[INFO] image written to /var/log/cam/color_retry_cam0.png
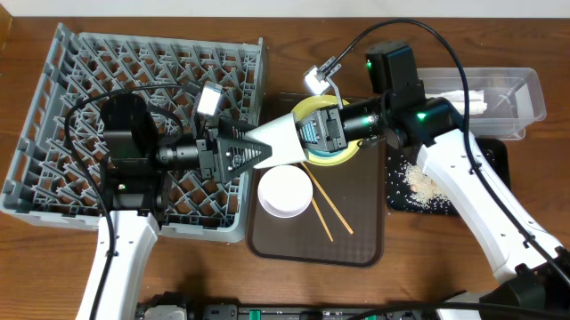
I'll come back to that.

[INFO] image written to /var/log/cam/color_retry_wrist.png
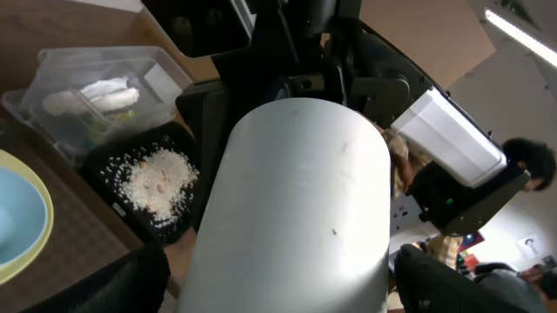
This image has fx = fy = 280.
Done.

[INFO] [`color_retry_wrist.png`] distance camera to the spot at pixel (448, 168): 328 mm
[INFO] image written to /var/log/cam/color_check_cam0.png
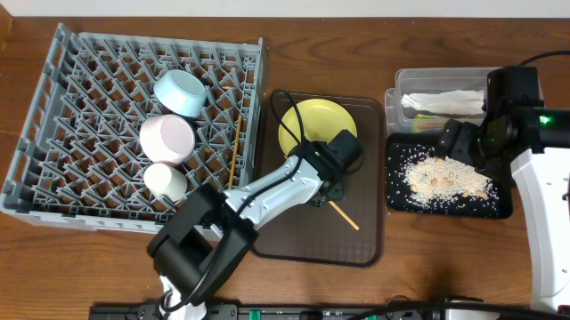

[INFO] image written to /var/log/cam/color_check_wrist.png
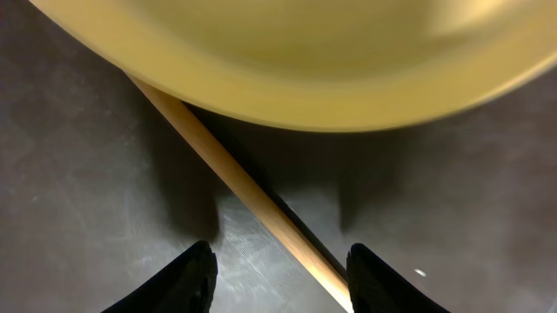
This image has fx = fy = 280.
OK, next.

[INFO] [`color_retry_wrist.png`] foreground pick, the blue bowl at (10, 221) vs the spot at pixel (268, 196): The spot at pixel (268, 196)
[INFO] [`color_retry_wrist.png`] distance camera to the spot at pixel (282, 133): 97 mm
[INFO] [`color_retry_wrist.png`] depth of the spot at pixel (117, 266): 73 mm
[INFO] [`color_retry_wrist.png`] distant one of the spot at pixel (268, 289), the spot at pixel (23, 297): The spot at pixel (23, 297)
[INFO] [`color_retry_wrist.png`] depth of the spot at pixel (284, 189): 84 mm
